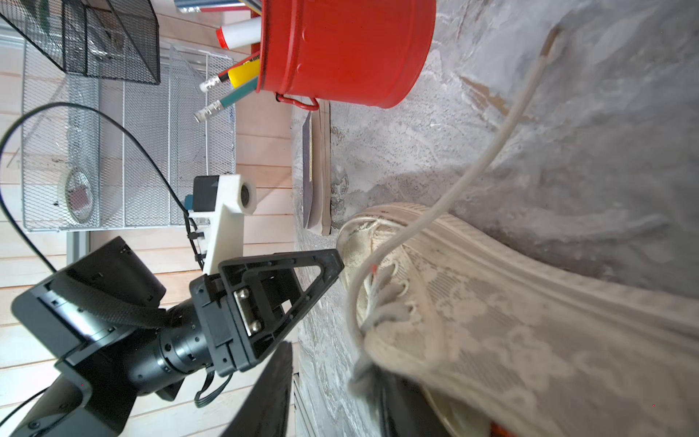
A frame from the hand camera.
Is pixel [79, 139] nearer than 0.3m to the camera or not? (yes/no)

No.

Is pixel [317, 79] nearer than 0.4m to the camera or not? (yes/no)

Yes.

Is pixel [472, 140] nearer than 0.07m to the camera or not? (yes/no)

No.

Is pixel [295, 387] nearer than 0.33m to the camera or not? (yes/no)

No.

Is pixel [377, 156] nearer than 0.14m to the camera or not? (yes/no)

No.

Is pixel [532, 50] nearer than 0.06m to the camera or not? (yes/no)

No.

